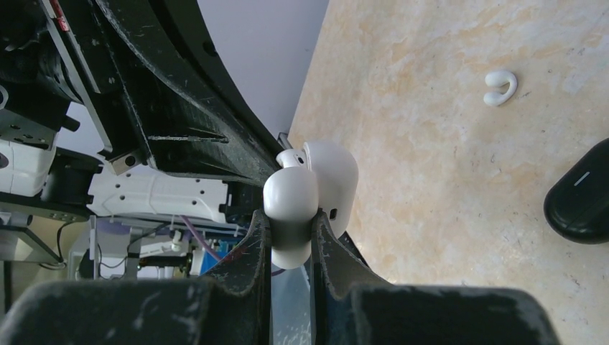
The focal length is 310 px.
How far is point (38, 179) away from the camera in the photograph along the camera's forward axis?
1.201 feet

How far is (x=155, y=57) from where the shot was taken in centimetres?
14.2

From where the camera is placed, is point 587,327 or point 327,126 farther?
point 327,126

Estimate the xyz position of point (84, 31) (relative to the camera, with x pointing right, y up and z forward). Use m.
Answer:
(-0.099, 0.064, 0.137)

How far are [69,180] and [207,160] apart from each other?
38.2cm

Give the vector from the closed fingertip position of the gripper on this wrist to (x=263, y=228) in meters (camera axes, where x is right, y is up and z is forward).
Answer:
(-0.011, 0.000, -0.033)

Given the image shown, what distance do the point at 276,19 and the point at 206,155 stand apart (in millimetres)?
601

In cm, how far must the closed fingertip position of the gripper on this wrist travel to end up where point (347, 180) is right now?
3.1

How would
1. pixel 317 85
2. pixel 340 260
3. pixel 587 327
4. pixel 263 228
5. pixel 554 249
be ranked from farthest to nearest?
pixel 317 85, pixel 554 249, pixel 587 327, pixel 263 228, pixel 340 260

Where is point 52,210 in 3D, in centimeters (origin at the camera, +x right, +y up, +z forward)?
(-34.2, -4.8, 41.7)

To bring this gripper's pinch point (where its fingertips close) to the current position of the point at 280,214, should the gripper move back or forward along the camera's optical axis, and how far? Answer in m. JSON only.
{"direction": "back", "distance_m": 0.023}

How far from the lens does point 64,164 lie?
1.436 feet

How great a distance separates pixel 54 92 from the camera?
0.719ft

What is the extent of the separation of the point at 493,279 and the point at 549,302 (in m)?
0.039

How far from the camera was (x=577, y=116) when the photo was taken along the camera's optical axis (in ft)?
0.652

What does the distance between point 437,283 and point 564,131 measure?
158 mm

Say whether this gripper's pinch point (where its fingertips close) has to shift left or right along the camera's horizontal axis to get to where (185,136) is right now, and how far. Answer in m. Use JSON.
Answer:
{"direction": "left", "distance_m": 0.059}

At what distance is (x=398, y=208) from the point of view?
0.345m

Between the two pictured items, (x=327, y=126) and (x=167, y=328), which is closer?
(x=167, y=328)

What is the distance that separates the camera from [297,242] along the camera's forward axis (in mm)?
130

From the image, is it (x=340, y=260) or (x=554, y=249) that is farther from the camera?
(x=554, y=249)

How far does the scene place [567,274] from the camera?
19.0 centimetres

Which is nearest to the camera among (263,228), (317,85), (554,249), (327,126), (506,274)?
(263,228)

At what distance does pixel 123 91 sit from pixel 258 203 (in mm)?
340

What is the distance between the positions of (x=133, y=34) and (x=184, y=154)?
0.219 ft

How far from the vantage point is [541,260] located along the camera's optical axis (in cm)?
20.5

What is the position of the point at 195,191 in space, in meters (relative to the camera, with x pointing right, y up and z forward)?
(-0.164, -0.025, 0.466)
